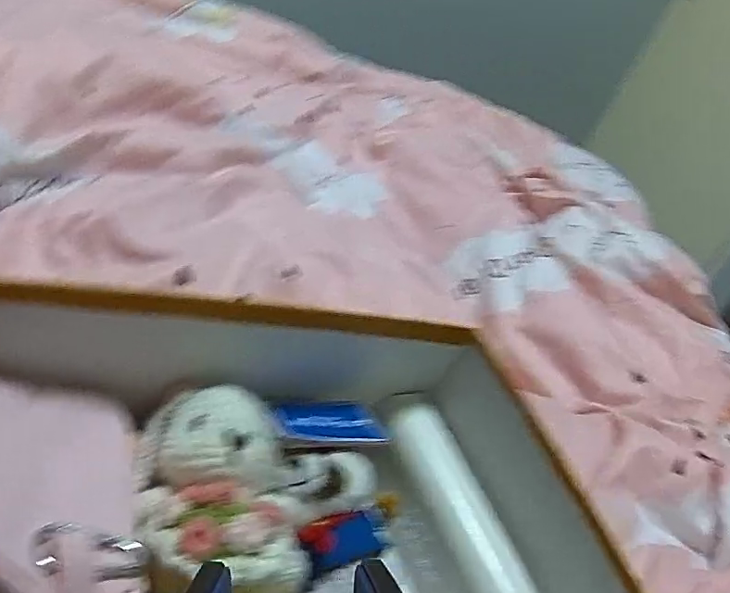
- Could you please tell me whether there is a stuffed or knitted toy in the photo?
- Yes, there is.
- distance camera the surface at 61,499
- About 24.1 centimetres.
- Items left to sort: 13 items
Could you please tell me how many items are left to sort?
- There are 13 items left to sort.
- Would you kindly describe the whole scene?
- An open box with brown edges holds a cream plush-like toy with pink flower shapes, a smaller toy, a flat blue item, a white cylinder and a pink object. Behind and beside it is rumpled pink bedding with white patches and printed lettering. The image is a little blurry, and two dark gripper tips show at the bottom edge.
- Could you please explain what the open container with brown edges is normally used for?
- A box like that is normally used for storing or carrying things.
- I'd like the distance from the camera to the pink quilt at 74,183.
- About 53.9 centimetres.
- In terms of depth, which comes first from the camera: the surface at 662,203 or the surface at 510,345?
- The surface at 510,345.
